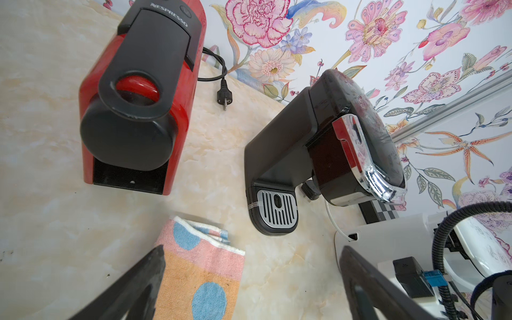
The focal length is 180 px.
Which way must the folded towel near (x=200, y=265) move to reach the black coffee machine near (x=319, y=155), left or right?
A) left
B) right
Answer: B
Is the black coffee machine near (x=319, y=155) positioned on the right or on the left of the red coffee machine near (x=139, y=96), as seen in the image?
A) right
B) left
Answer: A
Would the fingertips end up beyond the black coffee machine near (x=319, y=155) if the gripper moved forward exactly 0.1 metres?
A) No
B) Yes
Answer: A
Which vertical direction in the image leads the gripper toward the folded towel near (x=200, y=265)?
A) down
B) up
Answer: A
